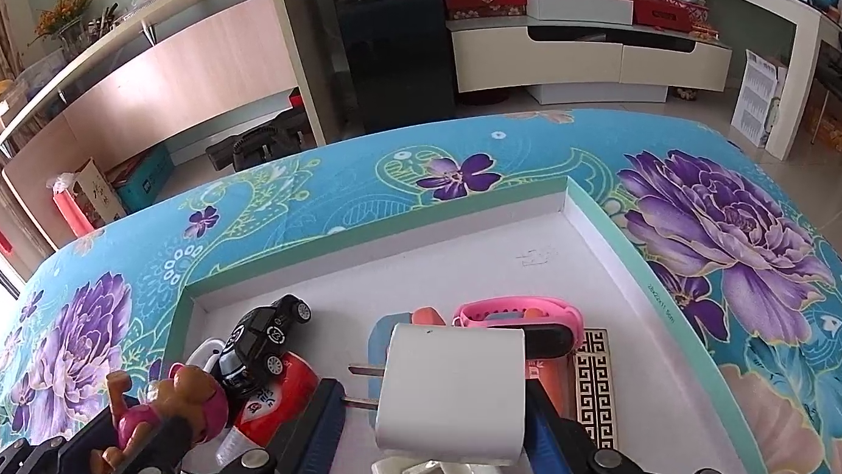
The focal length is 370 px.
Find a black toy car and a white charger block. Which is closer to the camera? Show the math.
Black toy car: at (251, 360), depth ~ 17.2 cm
White charger block: at (453, 390), depth ~ 10.3 cm
Compare the depths: 10.3 < 17.2
Answer: white charger block
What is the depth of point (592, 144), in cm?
30.3
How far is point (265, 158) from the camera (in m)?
1.094
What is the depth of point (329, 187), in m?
0.311
